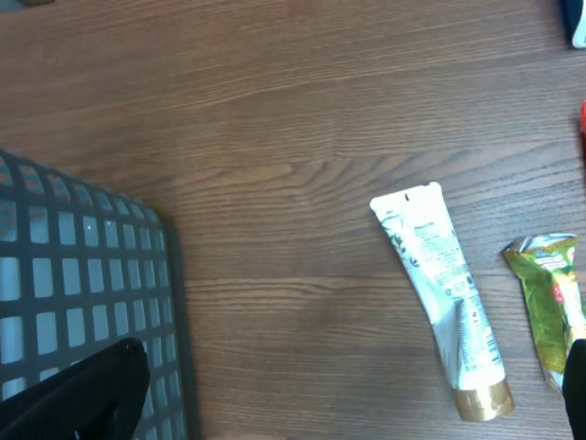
> In this wrist-cam shot, is the tube at pixel (412,212) on the left or the right side of the fingers?
A) right
B) left
A
> How far ahead along the tool axis is the green packet from the TCP?
A) 12 centimeters
B) 21 centimeters
B
> To get my fingers lined up with the green packet, which way and how far do I move sideways?
A) 15 centimeters left
B) 15 centimeters right
B
